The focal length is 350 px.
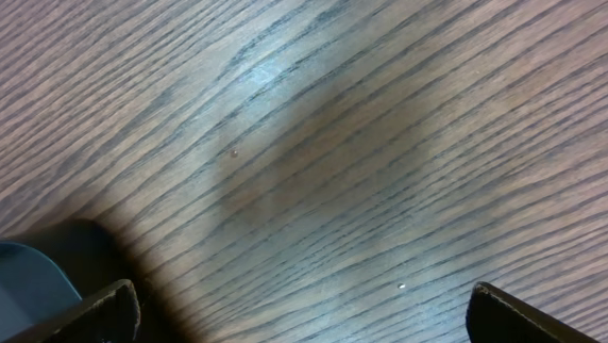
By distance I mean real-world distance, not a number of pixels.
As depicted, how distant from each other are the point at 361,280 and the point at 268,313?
5.4cm

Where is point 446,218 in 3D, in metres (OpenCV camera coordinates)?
(0.071, 0.024, 0.172)

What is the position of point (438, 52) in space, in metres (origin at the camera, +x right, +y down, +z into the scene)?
(0.060, -0.053, 0.154)

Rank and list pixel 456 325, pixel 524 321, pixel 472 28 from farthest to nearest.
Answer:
pixel 456 325
pixel 472 28
pixel 524 321

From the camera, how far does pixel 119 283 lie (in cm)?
8.8

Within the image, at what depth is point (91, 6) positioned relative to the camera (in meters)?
0.15

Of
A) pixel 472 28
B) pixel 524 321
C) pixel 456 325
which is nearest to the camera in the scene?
pixel 524 321

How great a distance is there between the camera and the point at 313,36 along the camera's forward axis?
15.4 cm

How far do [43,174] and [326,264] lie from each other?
0.502 ft

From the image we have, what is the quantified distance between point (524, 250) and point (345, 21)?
143 mm

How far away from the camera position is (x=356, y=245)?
17.7cm

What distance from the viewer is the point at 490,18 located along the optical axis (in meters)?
0.15

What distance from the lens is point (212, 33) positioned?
155 mm

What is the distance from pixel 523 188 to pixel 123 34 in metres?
0.20

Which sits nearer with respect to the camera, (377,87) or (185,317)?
(377,87)

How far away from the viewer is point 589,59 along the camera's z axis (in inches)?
6.00

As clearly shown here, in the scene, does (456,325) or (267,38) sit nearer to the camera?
(267,38)

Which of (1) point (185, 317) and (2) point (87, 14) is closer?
(2) point (87, 14)

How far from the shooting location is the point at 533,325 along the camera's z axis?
0.07 m

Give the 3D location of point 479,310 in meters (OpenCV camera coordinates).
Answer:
(0.045, 0.036, 0.088)

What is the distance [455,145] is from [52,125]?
0.643 feet

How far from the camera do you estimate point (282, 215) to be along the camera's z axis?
17.5 centimetres

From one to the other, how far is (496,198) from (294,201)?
99 mm
